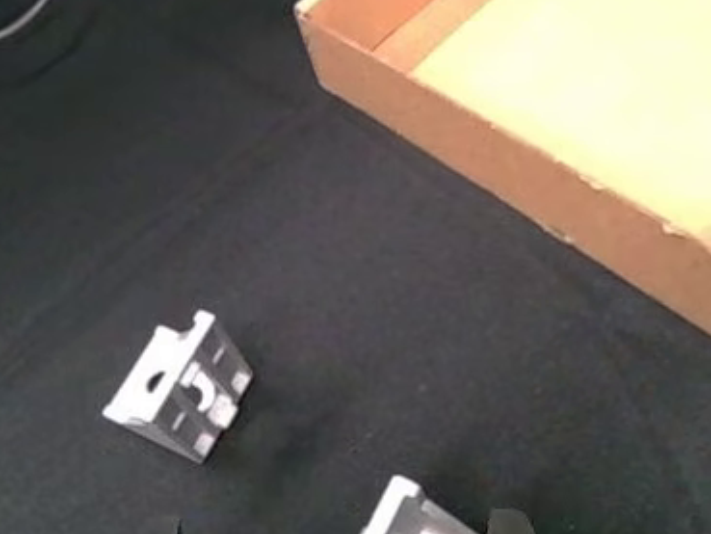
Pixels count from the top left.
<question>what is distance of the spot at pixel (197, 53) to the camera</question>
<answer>Estimated at 13.2 in.</answer>
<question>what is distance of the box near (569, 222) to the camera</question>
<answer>Estimated at 9.6 in.</answer>
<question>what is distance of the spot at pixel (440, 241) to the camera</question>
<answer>Estimated at 10.3 in.</answer>
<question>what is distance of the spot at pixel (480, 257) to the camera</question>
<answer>Estimated at 10.0 in.</answer>
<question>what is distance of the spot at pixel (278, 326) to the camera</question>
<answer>Estimated at 10.0 in.</answer>
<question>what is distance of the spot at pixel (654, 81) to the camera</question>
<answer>Estimated at 11.0 in.</answer>
